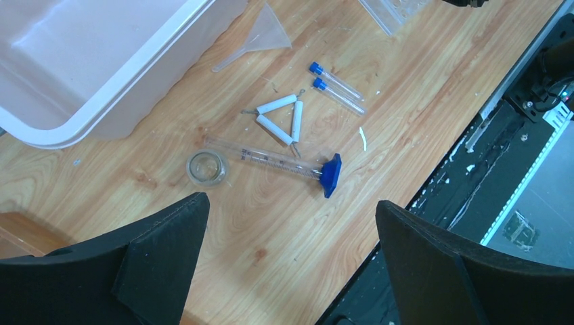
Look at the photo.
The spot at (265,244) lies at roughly 376 mm from the camera.
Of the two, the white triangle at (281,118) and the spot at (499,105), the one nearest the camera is the white triangle at (281,118).
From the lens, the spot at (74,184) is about 341 mm away.
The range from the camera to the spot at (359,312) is 390 mm.
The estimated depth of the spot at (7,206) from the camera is 328 mm.
